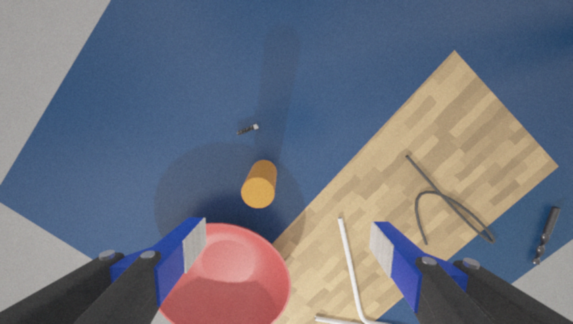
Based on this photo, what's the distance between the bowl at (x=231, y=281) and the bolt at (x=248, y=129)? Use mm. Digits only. 234
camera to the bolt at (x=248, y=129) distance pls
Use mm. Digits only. 274
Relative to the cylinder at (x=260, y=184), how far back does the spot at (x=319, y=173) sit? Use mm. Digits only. 73
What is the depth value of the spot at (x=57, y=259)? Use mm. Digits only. 1146
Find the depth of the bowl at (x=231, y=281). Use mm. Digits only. 335
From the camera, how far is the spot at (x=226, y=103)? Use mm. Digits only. 272
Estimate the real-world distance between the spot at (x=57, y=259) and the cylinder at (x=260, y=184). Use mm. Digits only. 1563
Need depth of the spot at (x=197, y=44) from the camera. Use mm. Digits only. 255
